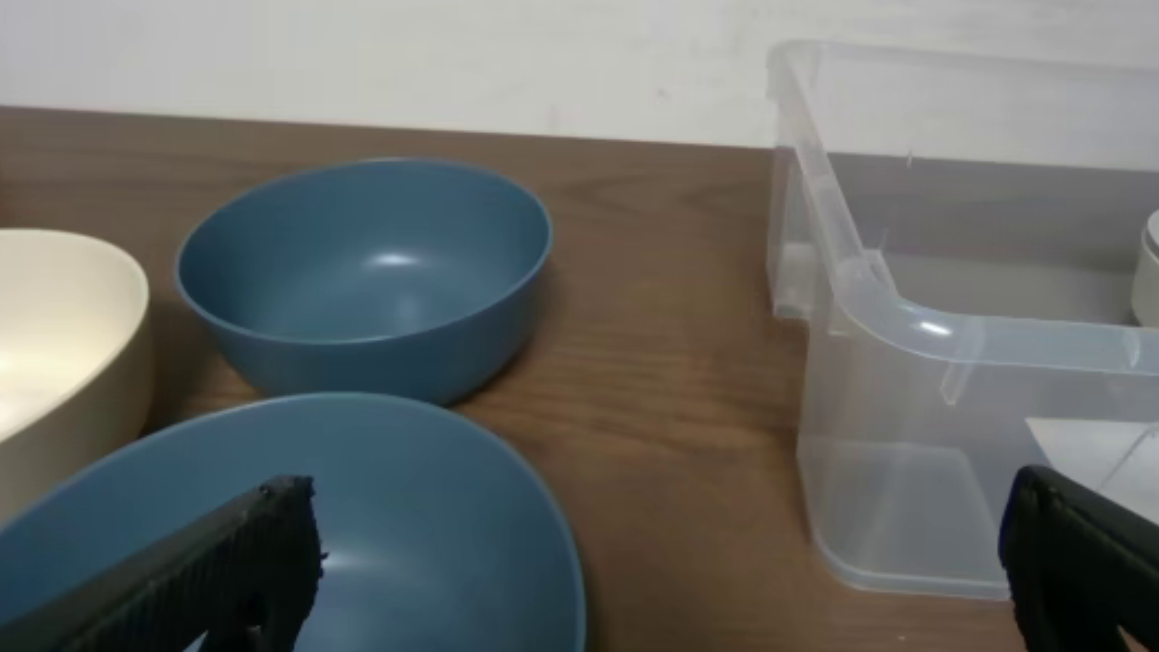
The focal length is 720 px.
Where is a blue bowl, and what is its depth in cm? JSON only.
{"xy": [359, 272], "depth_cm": 40.1}
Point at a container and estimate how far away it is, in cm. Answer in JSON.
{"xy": [978, 173], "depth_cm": 44.1}
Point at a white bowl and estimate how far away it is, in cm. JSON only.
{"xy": [38, 290], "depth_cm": 33.3}
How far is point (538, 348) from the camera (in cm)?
37.3
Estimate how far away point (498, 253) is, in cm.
39.3
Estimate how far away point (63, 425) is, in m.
0.24
